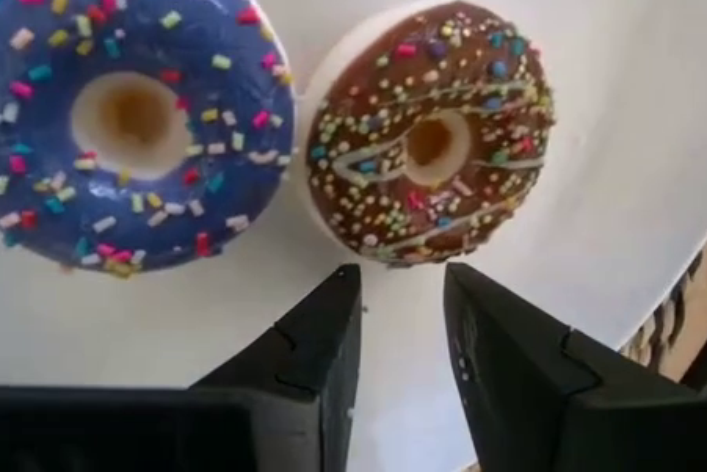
**Along the viewing direction, how far away is the brown donut (centimetres)? Digits only.**
9.7

**7 centimeters of clearance, enough for the brown donut?**
yes

